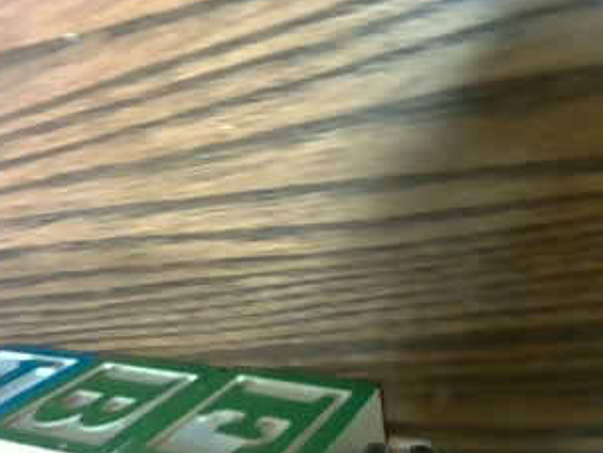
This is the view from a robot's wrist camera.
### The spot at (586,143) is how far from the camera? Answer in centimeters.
7.8

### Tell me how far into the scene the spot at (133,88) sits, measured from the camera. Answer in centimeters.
11.2

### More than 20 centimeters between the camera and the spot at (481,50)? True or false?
false

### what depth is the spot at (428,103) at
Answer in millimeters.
87

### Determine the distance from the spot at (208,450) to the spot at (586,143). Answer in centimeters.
6.6

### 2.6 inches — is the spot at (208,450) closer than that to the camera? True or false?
false

